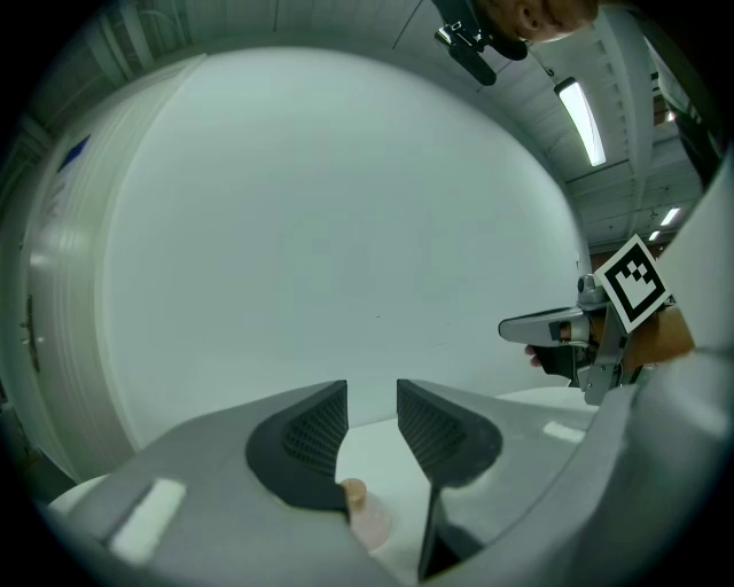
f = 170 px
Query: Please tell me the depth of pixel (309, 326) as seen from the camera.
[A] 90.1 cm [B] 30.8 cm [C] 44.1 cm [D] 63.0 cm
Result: [B]
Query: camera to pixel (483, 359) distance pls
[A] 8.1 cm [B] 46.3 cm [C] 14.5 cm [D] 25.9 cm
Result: [B]
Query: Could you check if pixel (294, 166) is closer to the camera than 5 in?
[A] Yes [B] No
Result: [B]
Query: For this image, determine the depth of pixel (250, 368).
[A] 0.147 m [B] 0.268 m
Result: [B]
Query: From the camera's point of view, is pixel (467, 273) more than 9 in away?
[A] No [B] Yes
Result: [B]
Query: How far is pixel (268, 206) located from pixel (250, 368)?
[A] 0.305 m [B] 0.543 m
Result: [A]
